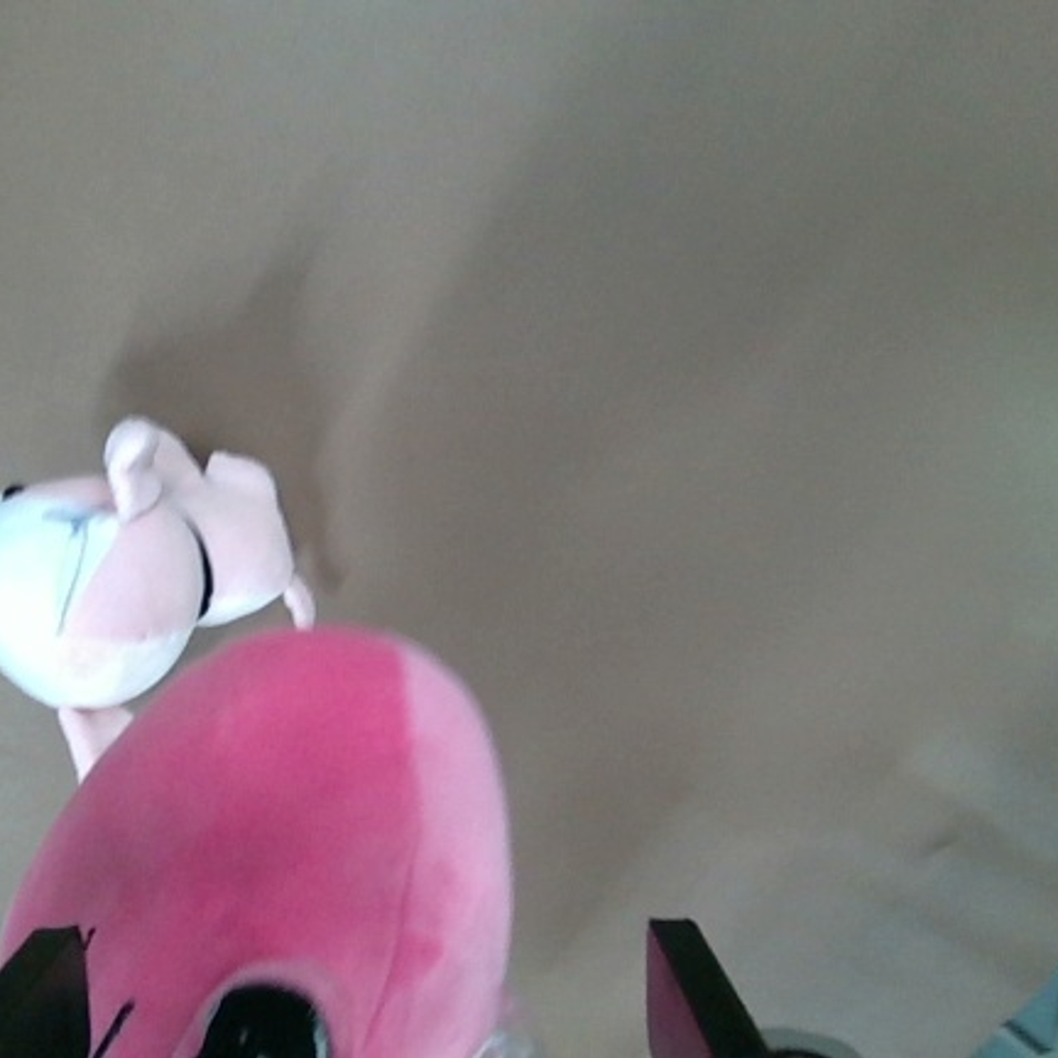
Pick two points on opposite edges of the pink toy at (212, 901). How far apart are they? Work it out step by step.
True span ≈ 10.4 cm
Edges: (15, 901), (510, 901)
Span in pixels = 510 − 15 = 495 px
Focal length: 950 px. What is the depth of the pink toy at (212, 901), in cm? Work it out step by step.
Depth = focal length × true span / span in pixels = 950 × 10.4 / 495 = 20.0 cm
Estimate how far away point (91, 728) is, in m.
0.463
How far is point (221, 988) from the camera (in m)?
0.164
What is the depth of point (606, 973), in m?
0.701
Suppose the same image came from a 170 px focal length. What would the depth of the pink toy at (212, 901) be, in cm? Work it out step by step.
Depth = focal length × true span / span in pixels = 170 × 10.4 / 495 = 3.6 cm
